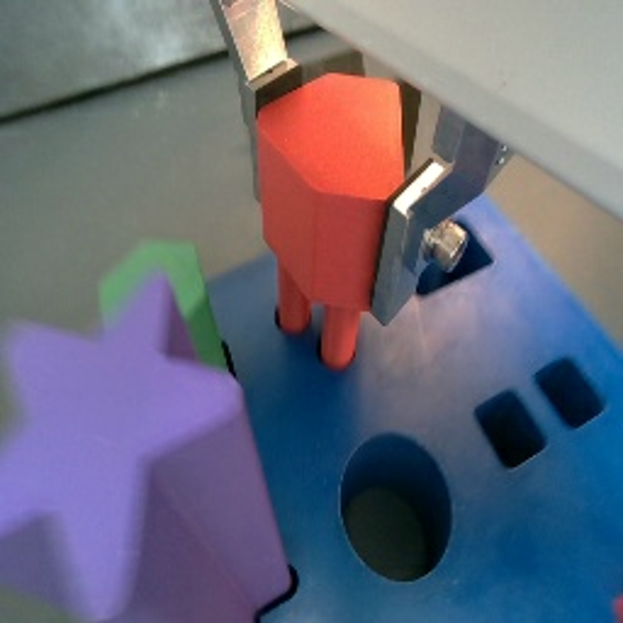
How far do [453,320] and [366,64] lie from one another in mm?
308

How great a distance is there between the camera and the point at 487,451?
0.154 metres

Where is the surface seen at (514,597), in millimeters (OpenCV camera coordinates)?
(72, 73, 130)

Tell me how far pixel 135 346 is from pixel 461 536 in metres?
0.129

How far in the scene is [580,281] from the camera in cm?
25.8

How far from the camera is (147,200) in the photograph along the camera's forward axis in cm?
32.0

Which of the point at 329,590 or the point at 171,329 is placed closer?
the point at 171,329

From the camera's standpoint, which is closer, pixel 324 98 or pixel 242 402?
pixel 242 402

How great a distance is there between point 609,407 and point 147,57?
45.7 cm

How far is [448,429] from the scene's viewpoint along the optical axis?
16.0cm

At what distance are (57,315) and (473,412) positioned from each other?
26.8 cm

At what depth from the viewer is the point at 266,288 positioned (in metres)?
0.201

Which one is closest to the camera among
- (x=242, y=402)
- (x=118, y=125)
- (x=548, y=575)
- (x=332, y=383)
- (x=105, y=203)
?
(x=242, y=402)

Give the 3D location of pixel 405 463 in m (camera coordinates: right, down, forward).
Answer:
(0.046, 0.051, 0.171)

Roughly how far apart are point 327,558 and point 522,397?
99 millimetres

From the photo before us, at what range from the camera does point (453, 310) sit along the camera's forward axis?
0.620ft

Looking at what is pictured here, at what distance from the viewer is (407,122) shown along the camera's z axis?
0.962ft

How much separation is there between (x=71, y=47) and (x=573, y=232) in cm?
48.4

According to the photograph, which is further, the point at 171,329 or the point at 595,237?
the point at 595,237

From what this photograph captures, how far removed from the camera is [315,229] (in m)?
0.123

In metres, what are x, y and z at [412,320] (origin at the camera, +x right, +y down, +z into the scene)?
(0.053, 0.002, 0.187)

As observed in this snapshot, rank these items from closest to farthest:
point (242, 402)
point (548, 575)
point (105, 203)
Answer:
point (242, 402) < point (548, 575) < point (105, 203)

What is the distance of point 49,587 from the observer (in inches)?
2.40
